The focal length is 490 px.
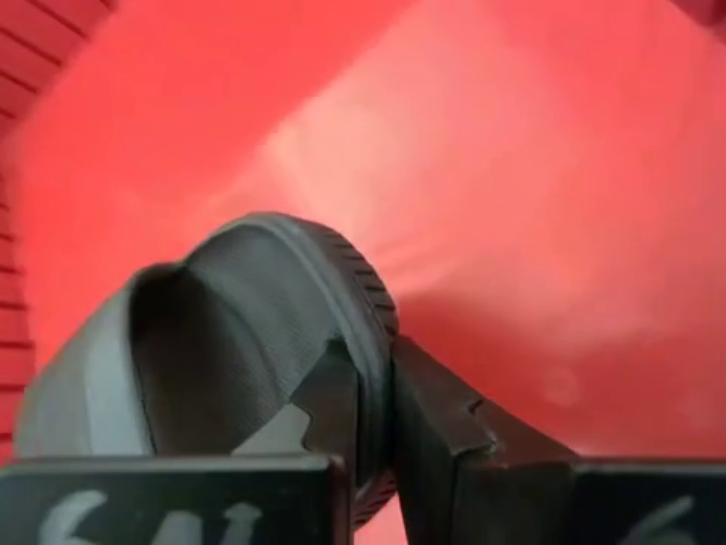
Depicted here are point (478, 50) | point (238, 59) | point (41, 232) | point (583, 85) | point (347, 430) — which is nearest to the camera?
point (347, 430)

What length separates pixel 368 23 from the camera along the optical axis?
0.252 meters

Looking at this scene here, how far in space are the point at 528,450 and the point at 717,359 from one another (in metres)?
0.137

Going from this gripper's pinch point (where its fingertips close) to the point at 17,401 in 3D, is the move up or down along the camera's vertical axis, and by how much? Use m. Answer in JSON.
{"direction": "down", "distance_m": 0.061}

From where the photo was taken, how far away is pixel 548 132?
199mm

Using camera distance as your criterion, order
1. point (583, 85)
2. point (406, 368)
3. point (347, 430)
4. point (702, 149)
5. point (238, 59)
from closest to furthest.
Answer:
point (347, 430), point (406, 368), point (702, 149), point (583, 85), point (238, 59)

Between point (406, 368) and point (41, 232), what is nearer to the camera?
point (406, 368)

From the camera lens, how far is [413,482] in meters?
0.076

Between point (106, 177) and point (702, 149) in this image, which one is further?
point (106, 177)

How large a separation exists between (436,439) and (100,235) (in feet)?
1.046

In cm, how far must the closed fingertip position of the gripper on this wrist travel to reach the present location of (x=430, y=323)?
10.3

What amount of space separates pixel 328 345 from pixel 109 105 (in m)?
0.324

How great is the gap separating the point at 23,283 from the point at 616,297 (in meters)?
0.374

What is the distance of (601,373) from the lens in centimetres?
17.6

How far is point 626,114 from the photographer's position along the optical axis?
186mm

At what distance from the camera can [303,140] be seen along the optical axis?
10.18 inches

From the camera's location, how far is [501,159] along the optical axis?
0.677 ft

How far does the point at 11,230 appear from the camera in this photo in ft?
1.164

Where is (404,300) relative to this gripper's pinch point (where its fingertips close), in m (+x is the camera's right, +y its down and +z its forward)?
(0.015, -0.008, 0.107)

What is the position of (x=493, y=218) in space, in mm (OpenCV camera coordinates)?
(53, -22, 203)

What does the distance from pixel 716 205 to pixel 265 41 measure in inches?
9.33

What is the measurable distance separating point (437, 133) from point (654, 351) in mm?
121

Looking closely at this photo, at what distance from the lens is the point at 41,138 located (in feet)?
1.200

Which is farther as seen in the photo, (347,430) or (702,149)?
(702,149)

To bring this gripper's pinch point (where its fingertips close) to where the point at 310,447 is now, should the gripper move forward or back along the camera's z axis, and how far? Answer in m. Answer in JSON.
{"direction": "back", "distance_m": 0.050}

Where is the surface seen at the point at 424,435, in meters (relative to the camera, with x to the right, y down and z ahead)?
(0.008, 0.023, 0.070)

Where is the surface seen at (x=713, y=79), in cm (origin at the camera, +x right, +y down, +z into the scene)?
(11.9, -6.6, 17.5)
